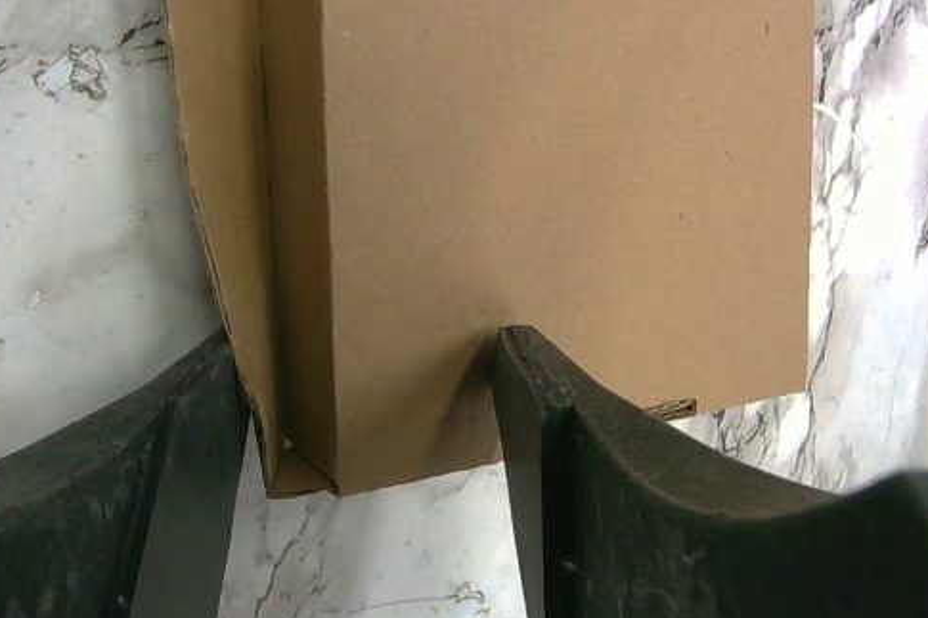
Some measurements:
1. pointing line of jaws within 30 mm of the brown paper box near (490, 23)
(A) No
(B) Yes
A
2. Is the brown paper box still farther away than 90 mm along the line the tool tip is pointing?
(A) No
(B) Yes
A
